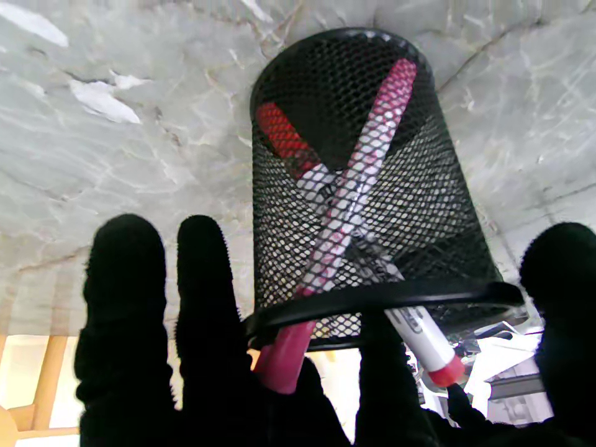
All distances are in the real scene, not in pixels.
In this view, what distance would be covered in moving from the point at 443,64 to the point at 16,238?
25.7 cm

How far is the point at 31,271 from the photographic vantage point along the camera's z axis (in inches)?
10.13

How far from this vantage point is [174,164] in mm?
175

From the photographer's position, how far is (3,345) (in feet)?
1.211

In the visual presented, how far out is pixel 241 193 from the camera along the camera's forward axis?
206 mm

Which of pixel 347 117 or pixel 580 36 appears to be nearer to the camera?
pixel 347 117

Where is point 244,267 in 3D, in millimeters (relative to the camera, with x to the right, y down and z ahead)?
(-48, 40, 309)

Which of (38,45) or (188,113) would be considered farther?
(188,113)

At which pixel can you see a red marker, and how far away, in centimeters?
[426,347], 11.1 centimeters

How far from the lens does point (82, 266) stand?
0.264m

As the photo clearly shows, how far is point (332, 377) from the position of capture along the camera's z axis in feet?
2.435

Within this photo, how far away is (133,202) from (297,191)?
13.2cm

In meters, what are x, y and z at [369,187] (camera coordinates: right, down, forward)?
(0.021, -0.011, 0.101)

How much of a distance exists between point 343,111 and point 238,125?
63mm

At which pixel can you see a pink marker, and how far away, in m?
(357,180), 0.101 m

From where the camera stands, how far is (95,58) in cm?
12.1

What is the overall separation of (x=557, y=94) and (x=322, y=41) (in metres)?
0.130

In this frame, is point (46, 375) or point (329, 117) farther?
point (46, 375)

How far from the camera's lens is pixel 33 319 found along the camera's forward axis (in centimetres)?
35.0
